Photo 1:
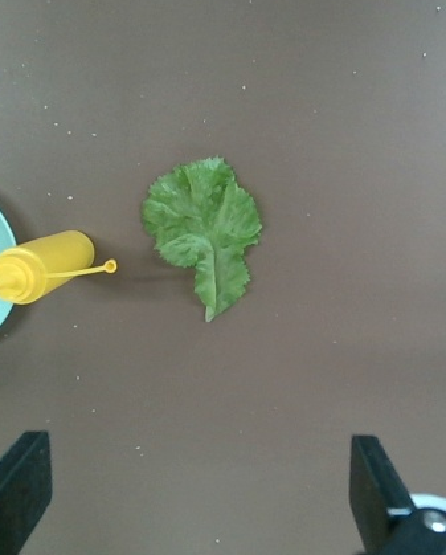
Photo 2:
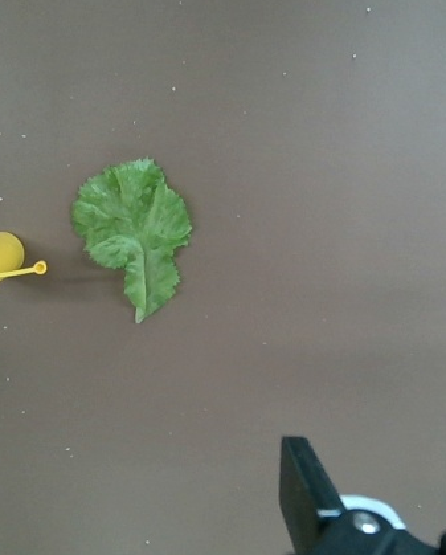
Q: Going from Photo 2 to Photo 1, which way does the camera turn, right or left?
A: left
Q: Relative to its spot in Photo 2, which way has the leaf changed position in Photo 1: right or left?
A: right
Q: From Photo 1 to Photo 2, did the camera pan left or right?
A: right
